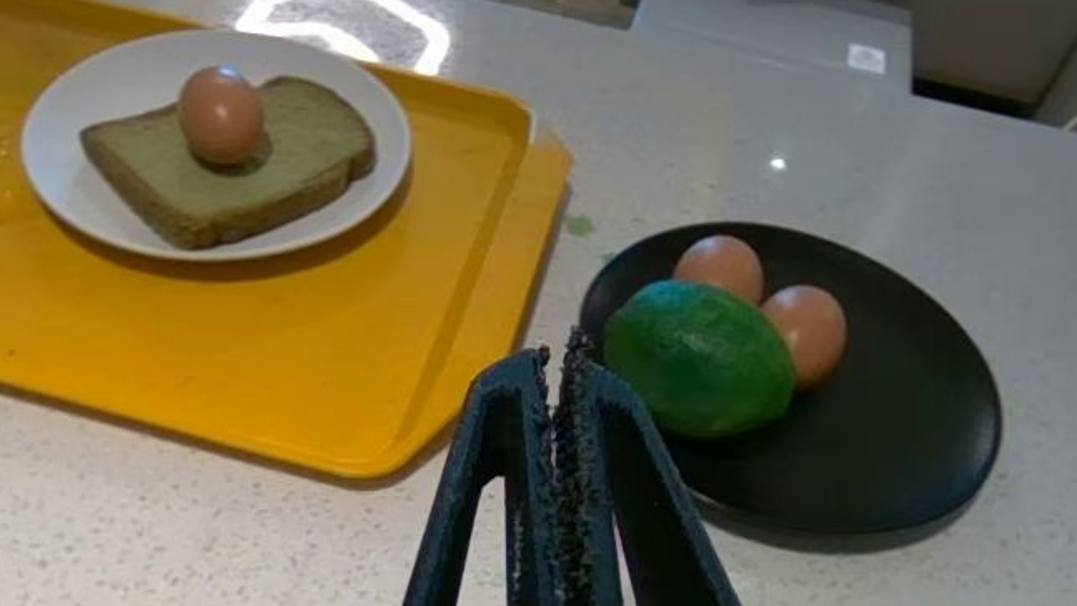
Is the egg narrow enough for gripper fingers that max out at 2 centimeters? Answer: No.
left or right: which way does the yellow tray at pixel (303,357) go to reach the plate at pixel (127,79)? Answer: Left.
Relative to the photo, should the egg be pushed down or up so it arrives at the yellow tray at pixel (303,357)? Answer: Down.
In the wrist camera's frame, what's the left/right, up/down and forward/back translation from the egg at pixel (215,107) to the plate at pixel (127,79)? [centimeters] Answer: Left 6.5 centimeters; up 3.8 centimeters; forward 6.8 centimeters.
